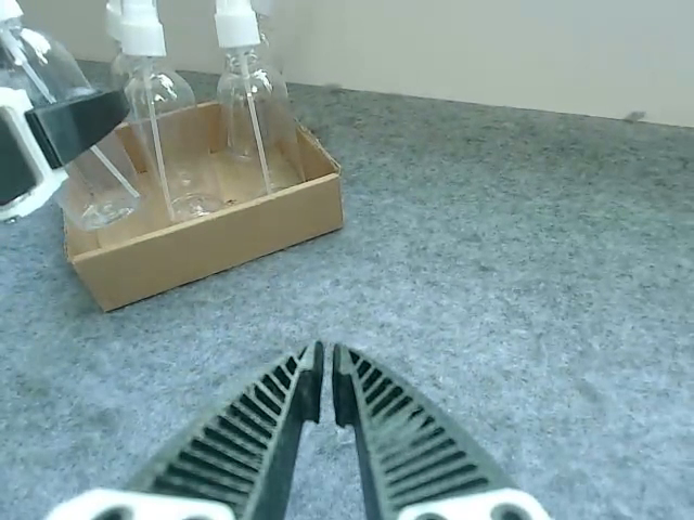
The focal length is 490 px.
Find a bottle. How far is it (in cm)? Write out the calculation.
Location: (169, 129)
Edges: (134, 118), (194, 97)
Size in pixels = √((194 - 134)² + (118 - 97)²) = 64 px
Real size ≈ 3.7 cm
Distance from the camera = focal length · real size / size in pixels = 490 · 3.7 / 64 = 28.3 cm
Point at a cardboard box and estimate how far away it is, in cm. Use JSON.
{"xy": [131, 260], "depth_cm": 26.0}
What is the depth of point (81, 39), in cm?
57.2
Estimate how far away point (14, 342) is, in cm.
26.5
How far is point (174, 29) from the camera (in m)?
0.512
